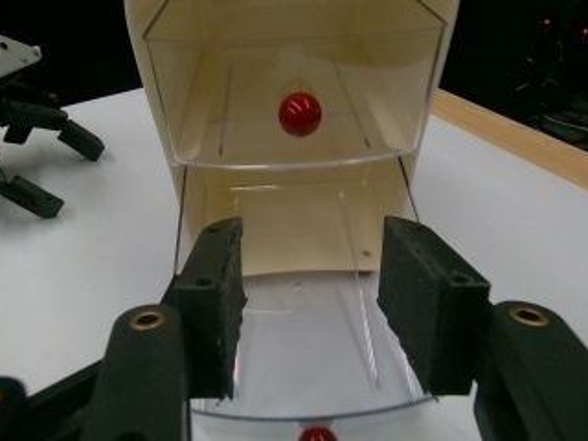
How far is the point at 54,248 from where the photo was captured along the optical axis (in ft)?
0.980

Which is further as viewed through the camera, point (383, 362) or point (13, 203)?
point (13, 203)

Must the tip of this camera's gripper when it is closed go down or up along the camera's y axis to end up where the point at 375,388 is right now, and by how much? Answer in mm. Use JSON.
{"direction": "down", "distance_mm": 85}

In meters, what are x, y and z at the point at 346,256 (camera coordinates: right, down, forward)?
(0.034, 0.024, 0.267)

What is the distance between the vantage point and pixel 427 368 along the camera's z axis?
0.253 feet

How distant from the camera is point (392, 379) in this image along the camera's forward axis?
222 millimetres

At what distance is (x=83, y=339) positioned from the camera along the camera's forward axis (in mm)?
240

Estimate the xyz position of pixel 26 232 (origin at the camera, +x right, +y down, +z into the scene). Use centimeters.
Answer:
(-21.6, 1.0, 31.3)

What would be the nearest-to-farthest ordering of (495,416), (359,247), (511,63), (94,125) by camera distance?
(495,416) < (359,247) < (94,125) < (511,63)

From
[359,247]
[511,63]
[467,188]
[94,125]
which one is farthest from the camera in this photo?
[511,63]

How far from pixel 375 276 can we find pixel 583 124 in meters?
2.005

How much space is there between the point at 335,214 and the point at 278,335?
0.102m

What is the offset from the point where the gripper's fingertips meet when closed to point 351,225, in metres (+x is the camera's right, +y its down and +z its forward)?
(0.037, -0.003, 0.177)

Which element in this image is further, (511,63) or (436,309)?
(511,63)

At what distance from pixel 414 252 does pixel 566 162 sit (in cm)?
42.1

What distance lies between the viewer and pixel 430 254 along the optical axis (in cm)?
8.2

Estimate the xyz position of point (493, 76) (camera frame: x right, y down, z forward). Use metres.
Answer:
(0.777, -0.564, 1.581)

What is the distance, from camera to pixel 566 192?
1.141ft

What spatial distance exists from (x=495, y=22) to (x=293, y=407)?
5.487 ft

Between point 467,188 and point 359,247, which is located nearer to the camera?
point 359,247

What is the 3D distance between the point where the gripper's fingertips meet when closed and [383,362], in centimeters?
14.6

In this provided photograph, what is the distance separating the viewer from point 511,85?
1601 mm

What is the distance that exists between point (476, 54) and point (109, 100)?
149.5 centimetres

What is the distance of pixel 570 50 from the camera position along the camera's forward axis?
1.756 meters

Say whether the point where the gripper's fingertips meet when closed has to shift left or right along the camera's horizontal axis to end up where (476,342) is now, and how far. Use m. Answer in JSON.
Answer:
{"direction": "right", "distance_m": 0.029}

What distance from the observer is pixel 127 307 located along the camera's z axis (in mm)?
258

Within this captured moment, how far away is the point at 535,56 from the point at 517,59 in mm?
239
